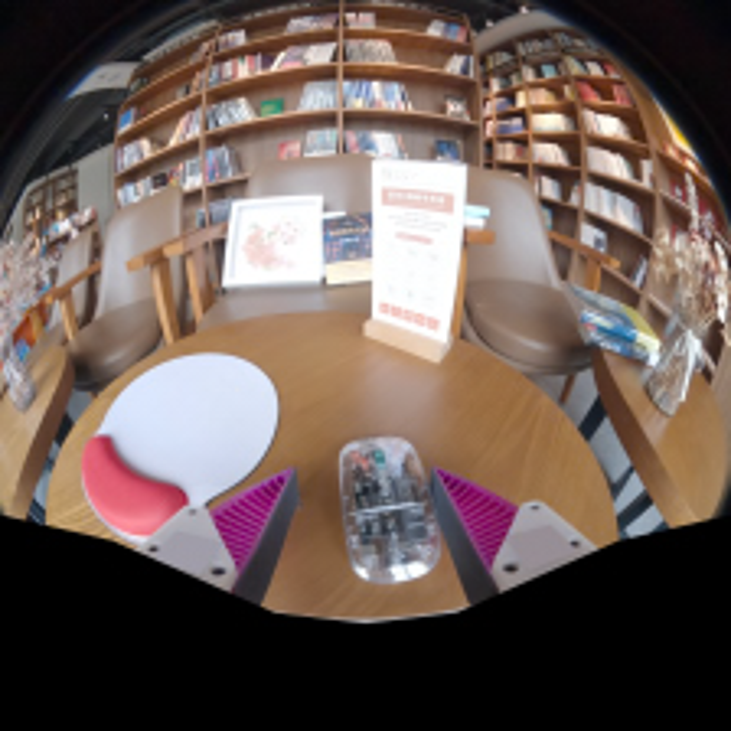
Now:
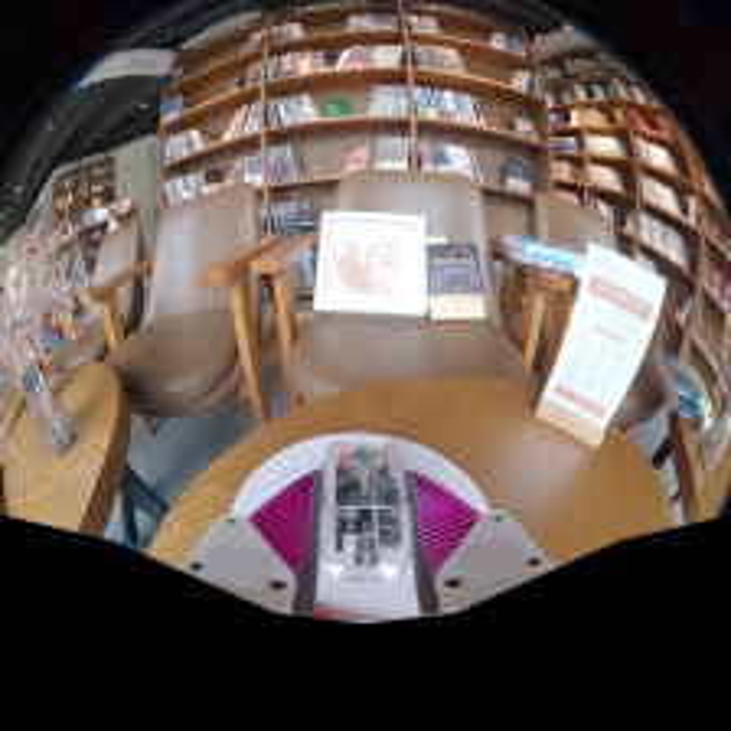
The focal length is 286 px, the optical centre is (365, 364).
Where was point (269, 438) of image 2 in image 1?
[144, 365]
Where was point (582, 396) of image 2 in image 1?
[409, 310]
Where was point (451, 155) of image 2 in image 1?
[377, 140]
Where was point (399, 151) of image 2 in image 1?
[328, 142]
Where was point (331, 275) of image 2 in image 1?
[239, 255]
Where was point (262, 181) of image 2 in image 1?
[201, 181]
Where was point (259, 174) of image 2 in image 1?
[199, 175]
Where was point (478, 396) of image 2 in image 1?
[312, 324]
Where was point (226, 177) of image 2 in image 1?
[171, 181]
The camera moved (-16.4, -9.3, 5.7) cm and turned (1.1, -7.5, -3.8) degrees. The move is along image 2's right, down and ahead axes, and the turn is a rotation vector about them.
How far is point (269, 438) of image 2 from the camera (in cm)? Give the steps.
Match in image 1: (144, 365)
Lens distortion: too large to triangulate
Depth ≈ 29.5 cm
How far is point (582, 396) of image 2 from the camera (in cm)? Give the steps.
Match in image 1: (409, 310)
Lens distortion: too large to triangulate
Depth ≈ 26.8 cm
